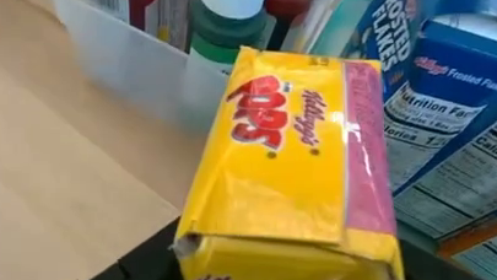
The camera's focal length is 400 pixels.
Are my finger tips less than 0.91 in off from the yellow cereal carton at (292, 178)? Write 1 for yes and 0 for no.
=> 0
